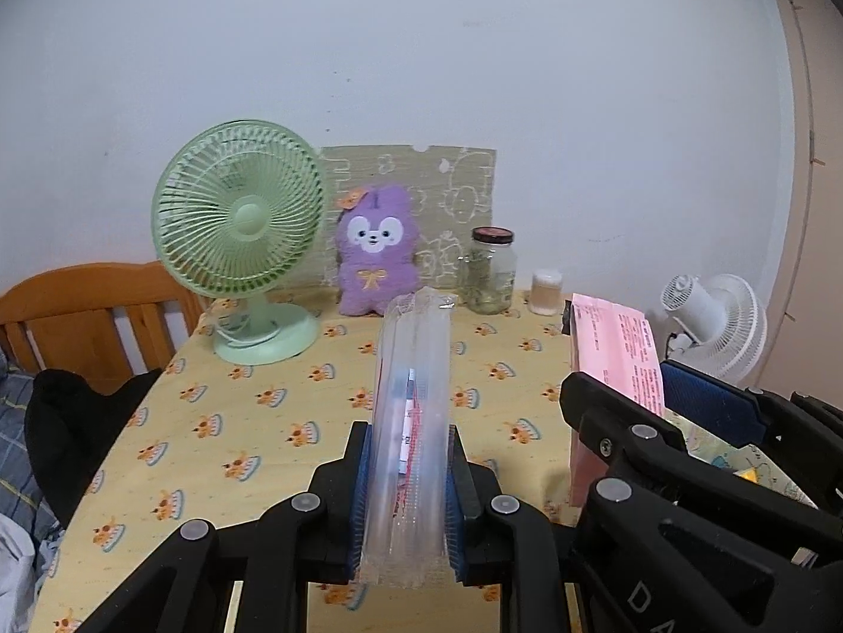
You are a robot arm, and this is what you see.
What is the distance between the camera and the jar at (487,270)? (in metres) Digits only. 0.583
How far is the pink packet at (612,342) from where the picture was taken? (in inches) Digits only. 5.1
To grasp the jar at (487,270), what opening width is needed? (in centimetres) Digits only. 9.5
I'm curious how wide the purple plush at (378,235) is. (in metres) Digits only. 0.124
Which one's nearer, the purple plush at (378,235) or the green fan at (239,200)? green fan
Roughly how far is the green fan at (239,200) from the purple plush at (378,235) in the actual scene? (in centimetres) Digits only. 26.5
